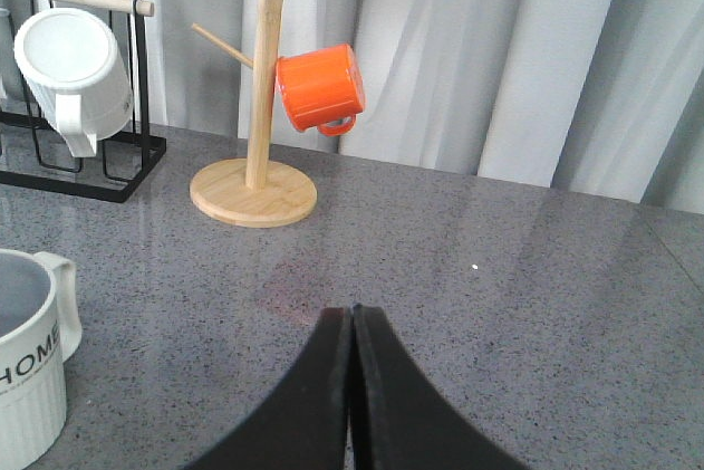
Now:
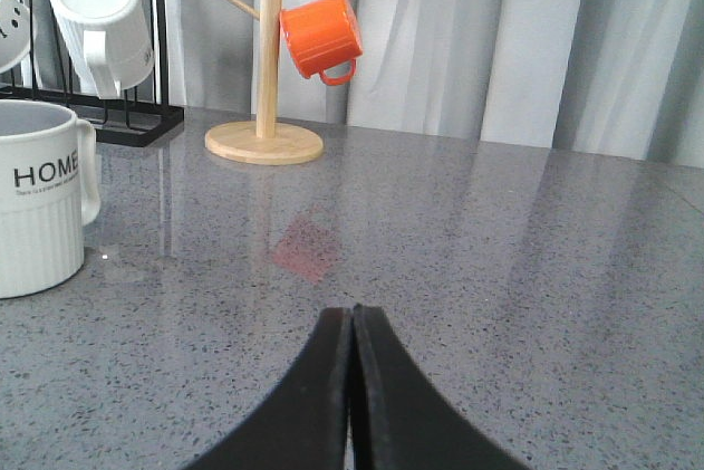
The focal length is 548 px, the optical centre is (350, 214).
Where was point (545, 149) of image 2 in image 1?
[543, 188]
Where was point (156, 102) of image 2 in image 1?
[135, 131]
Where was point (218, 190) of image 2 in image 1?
[207, 274]
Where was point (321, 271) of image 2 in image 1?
hidden
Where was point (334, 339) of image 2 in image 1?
on the gripper
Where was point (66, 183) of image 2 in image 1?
[46, 364]
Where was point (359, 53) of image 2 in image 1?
[361, 110]
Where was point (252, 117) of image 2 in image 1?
[239, 148]
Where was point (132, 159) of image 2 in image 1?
[111, 224]
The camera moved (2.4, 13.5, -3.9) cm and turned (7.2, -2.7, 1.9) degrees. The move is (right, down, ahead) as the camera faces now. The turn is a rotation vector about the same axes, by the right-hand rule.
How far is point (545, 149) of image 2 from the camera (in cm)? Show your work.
Match in image 1: (543, 188)
Lens distortion: small
With the camera's turn undone = (543, 188) rotated by (-7.2, 2.7, -1.9) degrees = (573, 250)
Shift in y = 250 − 149 = 101 px
Pixels from centre = 250 − 214 = 36 px
Depth = (focal length × move down − pixels from centre × move ahead) ÷ shift = (548 × 13.5 − 36 × (-3.9)) ÷ 101 = (7398 − (-140.4)) ÷ 101 = 7538.4 ÷ 101 = 74.6 cm
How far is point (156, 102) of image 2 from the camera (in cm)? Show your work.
Match in image 1: (135, 131)
Lens distortion: small
With the camera's turn undone = (135, 131) rotated by (-7.2, 2.7, -1.9) degrees = (165, 208)
Shift in y = 208 − 102 = 106 px
Pixels from centre = 208 − 214 = -6 px
Depth = (focal length × move down − pixels from centre × move ahead) ÷ shift = (548 × 13.5 − (-6) × (-3.9)) ÷ 106 = (7398 − 23.4) ÷ 106 = 7374.6 ÷ 106 = 69.6 cm
